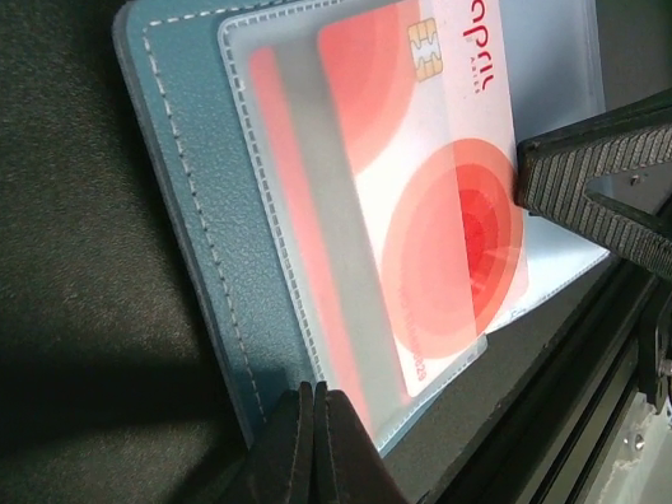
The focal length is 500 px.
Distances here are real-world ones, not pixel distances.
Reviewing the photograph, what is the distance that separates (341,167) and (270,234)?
0.063ft

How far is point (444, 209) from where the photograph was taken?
0.115 meters

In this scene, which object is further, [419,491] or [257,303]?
[419,491]

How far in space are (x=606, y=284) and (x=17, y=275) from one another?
28.0 centimetres

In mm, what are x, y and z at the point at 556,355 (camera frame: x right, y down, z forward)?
(101, 48, 234)

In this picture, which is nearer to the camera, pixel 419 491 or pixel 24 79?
pixel 24 79

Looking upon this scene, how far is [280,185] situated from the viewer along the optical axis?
0.082 metres

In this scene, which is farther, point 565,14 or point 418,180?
point 565,14

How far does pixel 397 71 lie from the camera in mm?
98

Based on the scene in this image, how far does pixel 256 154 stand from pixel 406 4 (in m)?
0.047

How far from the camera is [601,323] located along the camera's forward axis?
0.893 ft

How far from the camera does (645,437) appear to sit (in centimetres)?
31.5

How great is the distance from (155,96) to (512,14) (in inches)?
4.03

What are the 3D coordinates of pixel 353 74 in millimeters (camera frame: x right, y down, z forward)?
(3, -32, 90)

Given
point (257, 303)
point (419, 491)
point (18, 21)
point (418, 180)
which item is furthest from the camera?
point (419, 491)

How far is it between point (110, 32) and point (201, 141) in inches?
0.79

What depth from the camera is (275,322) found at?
0.086 metres

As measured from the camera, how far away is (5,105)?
6.1cm

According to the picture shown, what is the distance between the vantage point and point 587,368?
0.814ft

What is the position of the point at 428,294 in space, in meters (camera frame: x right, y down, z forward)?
(0.021, 0.010, 0.116)

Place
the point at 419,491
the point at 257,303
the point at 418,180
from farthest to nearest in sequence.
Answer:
the point at 419,491 > the point at 418,180 > the point at 257,303

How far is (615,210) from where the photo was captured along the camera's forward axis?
5.09 inches
